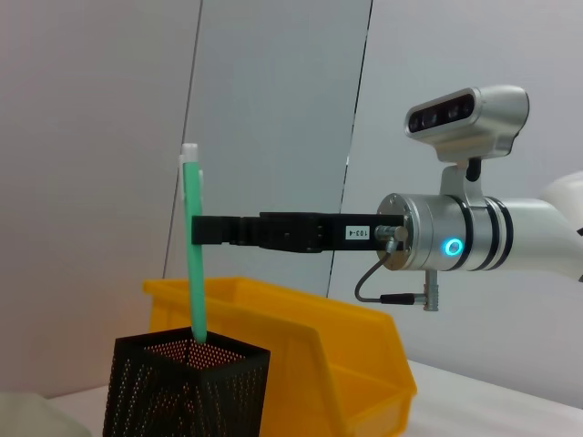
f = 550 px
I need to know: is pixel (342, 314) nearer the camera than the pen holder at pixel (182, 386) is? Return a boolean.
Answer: False
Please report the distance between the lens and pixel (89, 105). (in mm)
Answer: 507
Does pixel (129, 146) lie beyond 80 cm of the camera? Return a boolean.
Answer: False
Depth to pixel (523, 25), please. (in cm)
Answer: 82.4
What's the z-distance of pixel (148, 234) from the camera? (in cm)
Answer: 58.4
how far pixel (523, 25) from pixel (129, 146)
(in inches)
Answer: 24.1
